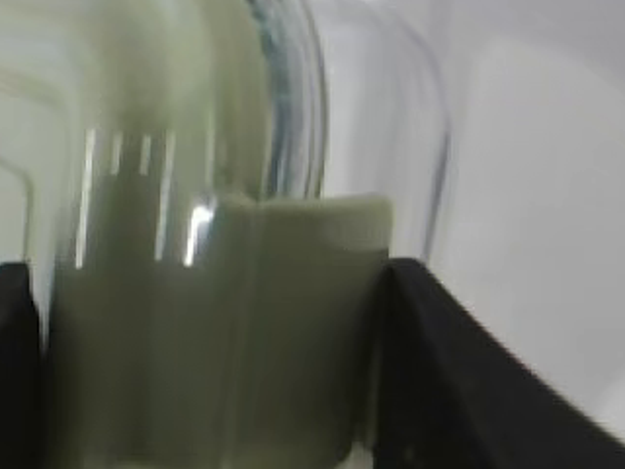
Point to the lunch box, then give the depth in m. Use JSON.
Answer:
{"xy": [172, 339], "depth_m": 0.096}

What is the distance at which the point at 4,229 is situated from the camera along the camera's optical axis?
0.122 metres

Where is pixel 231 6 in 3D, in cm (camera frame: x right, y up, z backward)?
(-0.8, 2.3, -9.5)

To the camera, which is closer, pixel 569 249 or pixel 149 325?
pixel 149 325

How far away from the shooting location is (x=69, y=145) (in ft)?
0.338

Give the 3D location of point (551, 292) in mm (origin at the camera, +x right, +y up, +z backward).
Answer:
(42, -10, -178)

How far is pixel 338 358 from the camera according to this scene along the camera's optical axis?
0.105 metres

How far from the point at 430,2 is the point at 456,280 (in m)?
0.055

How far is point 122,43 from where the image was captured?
3.81 inches

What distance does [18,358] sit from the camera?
0.327 ft

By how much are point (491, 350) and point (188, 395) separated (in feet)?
0.098

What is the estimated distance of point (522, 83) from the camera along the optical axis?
0.580 ft

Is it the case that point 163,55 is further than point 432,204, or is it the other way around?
point 432,204

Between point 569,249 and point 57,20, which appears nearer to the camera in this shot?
point 57,20

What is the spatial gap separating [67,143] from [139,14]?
0.017 m

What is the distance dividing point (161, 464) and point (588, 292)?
98mm

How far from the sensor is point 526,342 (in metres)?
0.184

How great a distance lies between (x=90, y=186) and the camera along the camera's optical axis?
9.9 cm
